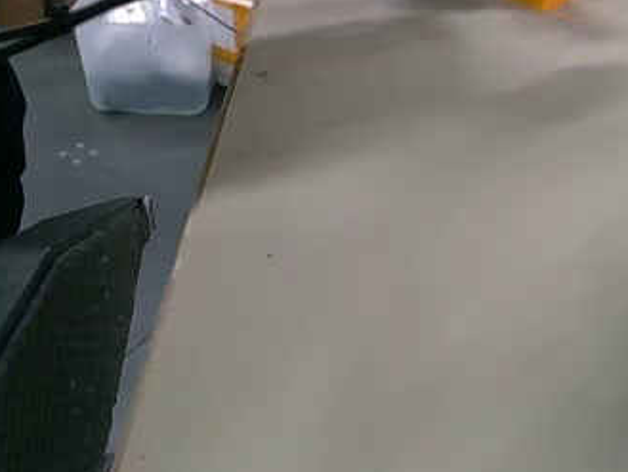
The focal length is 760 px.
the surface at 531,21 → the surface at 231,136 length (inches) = 8
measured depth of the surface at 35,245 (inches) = 3
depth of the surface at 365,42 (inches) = 15
